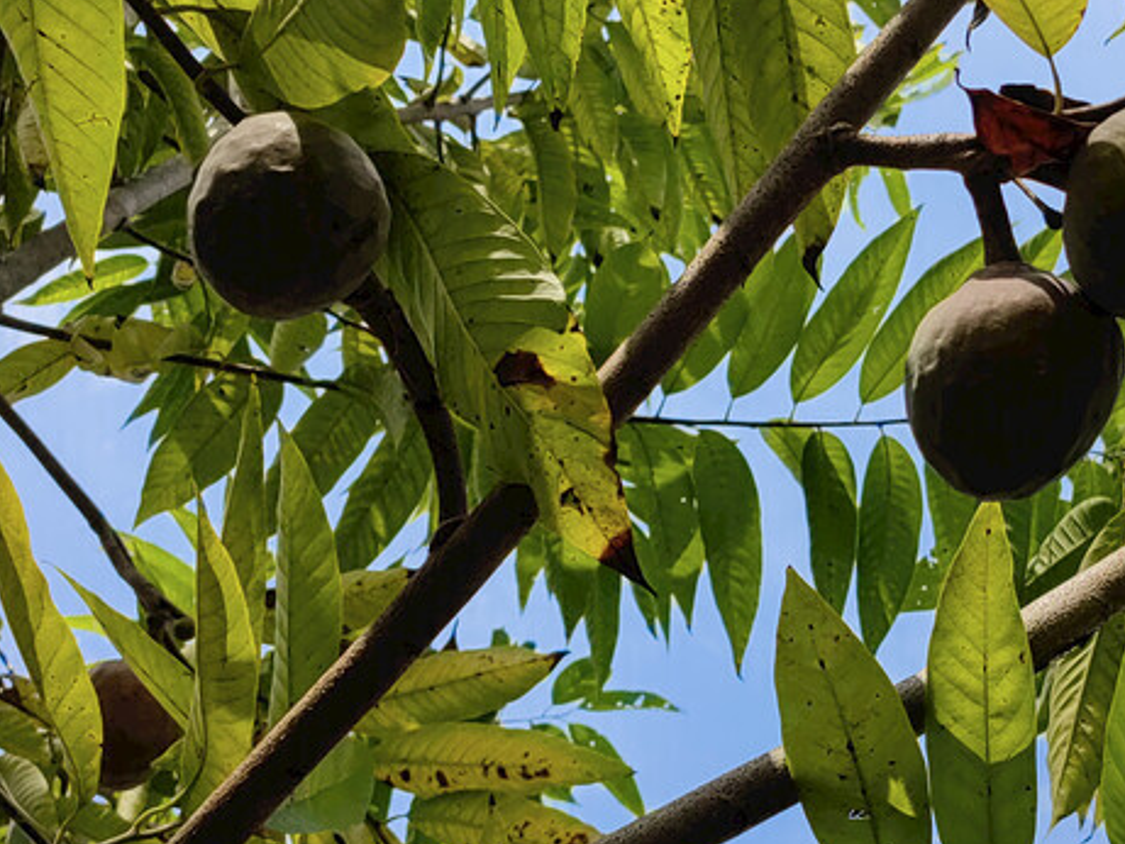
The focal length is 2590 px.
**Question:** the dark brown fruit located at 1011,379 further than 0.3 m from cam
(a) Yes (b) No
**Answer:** a

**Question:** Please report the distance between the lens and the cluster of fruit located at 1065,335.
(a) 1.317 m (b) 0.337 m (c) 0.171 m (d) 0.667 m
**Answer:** d

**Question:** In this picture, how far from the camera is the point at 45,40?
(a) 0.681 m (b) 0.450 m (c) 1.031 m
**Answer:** a

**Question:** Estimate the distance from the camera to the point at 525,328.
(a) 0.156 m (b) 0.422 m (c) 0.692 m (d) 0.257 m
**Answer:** c

